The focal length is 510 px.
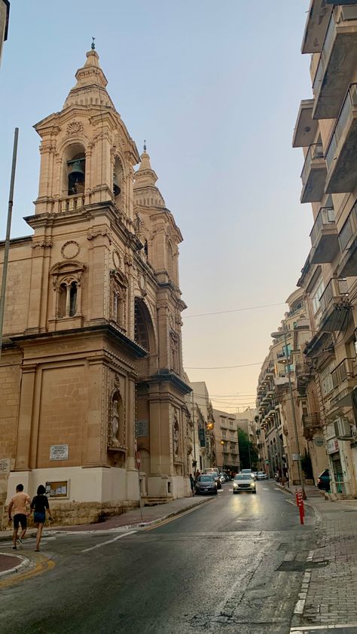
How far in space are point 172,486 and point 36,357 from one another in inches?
547

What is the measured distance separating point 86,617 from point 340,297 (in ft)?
56.1

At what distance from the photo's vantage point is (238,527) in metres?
14.9

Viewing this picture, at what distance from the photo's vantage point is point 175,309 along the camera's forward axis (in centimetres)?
4138

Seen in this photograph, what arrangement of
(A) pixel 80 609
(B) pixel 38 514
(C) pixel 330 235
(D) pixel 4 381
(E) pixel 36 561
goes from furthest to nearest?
(D) pixel 4 381 > (C) pixel 330 235 > (B) pixel 38 514 > (E) pixel 36 561 > (A) pixel 80 609

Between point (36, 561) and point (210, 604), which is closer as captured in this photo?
point (210, 604)

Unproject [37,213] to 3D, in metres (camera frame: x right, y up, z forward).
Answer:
(-7.69, 5.64, 27.56)

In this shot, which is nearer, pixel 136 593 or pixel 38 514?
pixel 136 593

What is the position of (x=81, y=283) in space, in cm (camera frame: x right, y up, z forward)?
(-489, 169, 2558)

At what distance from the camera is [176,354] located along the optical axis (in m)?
39.9

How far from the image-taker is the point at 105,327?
23484 mm

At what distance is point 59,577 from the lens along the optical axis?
27.3 feet

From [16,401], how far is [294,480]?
111 feet

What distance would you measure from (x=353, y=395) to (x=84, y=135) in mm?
20507

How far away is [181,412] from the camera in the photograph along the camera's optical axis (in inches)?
1511

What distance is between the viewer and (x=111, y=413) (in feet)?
80.0

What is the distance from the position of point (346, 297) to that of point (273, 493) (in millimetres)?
19401

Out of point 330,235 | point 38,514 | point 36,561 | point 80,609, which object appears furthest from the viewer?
point 330,235

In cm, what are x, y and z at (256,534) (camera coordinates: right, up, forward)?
(203, -565, 1316)

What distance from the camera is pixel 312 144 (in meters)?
23.0

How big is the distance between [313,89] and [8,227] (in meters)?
13.6

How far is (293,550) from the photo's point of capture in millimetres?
10258
